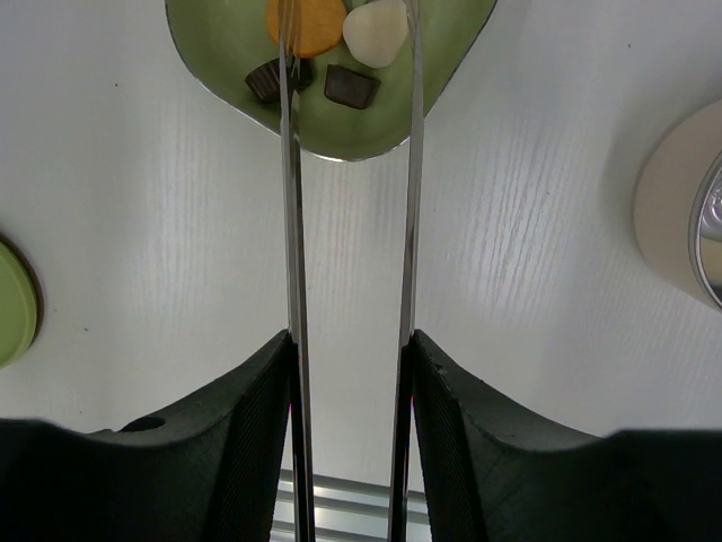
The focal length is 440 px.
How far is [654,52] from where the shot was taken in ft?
0.753

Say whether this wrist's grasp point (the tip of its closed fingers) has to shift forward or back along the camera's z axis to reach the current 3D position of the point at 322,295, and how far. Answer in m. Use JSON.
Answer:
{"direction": "forward", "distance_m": 0.137}

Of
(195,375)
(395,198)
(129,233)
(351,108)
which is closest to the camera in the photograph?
(351,108)

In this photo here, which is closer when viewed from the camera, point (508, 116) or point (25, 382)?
point (508, 116)

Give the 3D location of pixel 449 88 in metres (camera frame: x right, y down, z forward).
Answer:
(0.049, -0.103, 0.244)

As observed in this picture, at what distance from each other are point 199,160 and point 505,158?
0.182 metres

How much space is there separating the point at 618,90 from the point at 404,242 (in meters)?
0.142

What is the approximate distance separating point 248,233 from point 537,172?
17.7 cm

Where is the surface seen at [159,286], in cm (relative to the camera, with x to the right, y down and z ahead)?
(-13.4, 0.8, 29.4)

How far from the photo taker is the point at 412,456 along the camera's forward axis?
31.8 centimetres

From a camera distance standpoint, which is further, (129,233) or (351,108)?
(129,233)

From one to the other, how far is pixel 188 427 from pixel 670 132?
280 millimetres

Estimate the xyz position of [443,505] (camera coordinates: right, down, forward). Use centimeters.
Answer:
(1.6, 4.4, 8.4)

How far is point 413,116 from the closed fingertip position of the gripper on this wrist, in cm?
13.5

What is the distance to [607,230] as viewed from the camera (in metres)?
0.258

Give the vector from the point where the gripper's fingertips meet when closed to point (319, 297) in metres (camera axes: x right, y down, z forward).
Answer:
(-0.023, -0.005, 0.138)

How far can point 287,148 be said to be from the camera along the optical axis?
0.853 feet

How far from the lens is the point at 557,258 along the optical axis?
0.266m

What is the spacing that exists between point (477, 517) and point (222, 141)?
251 mm

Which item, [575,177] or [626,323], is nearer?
[575,177]

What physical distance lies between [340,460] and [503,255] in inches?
7.37

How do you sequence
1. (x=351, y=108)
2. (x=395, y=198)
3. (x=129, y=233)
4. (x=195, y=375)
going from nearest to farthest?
(x=351, y=108), (x=395, y=198), (x=129, y=233), (x=195, y=375)

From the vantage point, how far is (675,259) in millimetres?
216

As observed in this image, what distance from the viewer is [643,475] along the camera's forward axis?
0.032m

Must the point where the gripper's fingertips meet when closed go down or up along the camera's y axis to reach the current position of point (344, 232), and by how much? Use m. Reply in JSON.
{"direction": "up", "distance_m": 0.046}

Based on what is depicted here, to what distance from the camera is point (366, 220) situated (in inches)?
10.59

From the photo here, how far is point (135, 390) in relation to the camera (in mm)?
321
